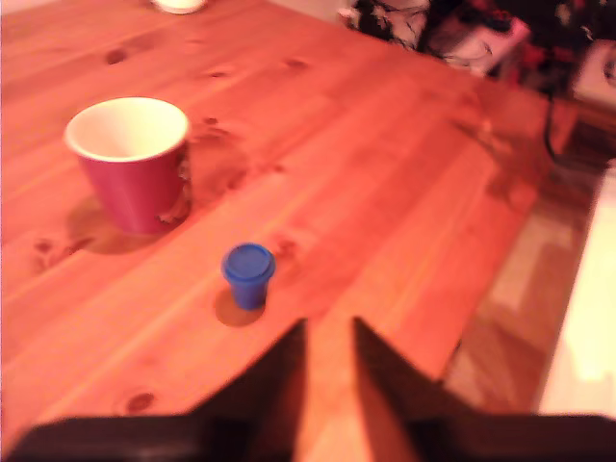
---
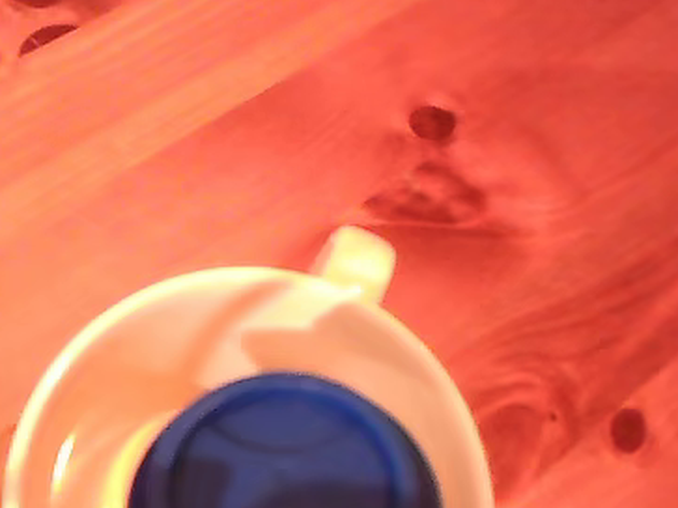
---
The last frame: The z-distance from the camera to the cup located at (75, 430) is 14.2 cm.
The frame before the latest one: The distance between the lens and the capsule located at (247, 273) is 28.6 cm.
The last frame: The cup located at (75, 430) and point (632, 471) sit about 16.8 cm from each other.
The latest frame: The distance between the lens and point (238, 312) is 15.1 cm.
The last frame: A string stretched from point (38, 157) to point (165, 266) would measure 4.8 cm.
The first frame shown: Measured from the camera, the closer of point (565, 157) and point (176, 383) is point (176, 383).
